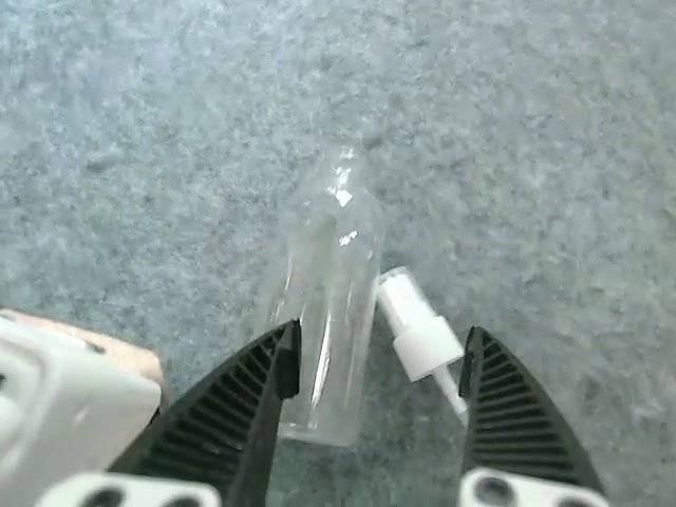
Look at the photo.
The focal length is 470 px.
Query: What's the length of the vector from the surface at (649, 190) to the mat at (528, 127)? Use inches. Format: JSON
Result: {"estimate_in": 2.6}
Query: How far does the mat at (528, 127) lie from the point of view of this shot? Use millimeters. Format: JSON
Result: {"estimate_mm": 246}
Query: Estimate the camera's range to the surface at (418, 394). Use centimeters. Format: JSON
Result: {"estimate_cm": 19.3}
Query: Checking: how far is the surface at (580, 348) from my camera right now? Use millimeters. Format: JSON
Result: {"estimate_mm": 203}
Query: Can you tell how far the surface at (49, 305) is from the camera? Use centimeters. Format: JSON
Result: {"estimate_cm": 19.9}
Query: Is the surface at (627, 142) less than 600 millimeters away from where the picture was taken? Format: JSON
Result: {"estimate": true}
